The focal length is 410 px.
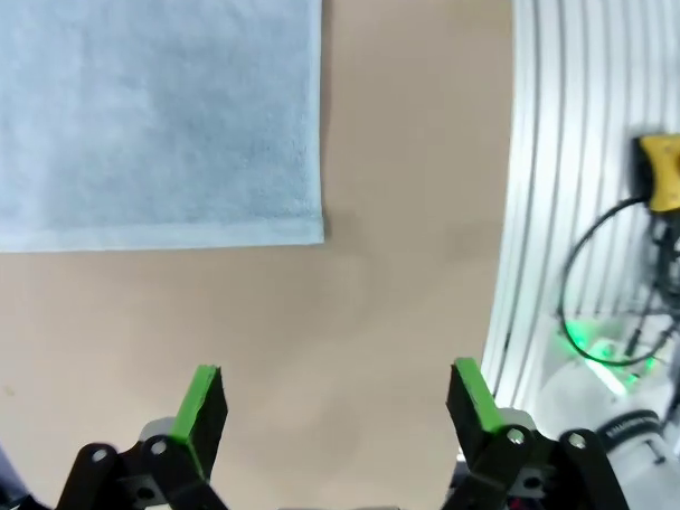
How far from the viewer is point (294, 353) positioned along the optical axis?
0.979ft

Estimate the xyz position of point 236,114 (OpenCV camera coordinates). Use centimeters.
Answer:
(-6.5, -8.9, 24.2)

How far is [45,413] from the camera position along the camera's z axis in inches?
13.66

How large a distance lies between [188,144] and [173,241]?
0.227 feet

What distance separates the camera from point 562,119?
36.0cm

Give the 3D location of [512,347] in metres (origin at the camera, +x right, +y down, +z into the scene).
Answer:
(0.208, 0.111, 0.452)

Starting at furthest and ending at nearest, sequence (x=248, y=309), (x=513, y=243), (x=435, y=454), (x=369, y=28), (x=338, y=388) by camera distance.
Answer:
(x=513, y=243) > (x=435, y=454) > (x=338, y=388) > (x=248, y=309) > (x=369, y=28)

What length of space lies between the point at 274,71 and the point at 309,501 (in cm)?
38.8

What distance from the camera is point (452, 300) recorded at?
27.8 centimetres

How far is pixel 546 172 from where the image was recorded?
0.381 m

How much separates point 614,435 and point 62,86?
1.936 ft

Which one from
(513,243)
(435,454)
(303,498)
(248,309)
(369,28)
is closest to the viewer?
(369,28)

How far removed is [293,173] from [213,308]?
116mm

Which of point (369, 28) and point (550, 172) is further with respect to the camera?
point (550, 172)

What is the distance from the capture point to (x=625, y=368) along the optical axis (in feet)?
1.264

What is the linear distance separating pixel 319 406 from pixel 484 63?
0.923ft

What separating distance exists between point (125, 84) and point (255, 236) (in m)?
0.142

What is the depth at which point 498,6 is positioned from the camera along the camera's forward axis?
8.30 inches

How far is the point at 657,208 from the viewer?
1.125 feet

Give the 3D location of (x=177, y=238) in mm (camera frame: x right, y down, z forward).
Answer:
(-114, -12, 271)

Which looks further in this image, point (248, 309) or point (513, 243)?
point (513, 243)

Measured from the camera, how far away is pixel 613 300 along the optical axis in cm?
42.3

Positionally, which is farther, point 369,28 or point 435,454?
point 435,454
